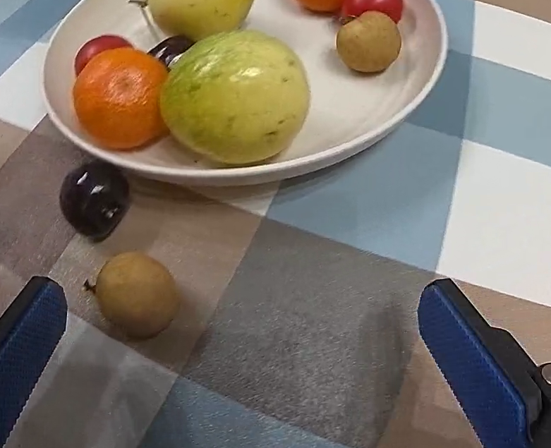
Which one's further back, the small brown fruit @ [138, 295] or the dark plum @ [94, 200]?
the dark plum
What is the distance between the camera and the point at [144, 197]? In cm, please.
18.5 cm
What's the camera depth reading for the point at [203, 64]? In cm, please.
14.7 cm
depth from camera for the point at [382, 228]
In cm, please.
17.1 cm
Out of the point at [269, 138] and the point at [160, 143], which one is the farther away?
the point at [160, 143]
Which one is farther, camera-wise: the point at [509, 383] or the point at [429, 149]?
the point at [429, 149]
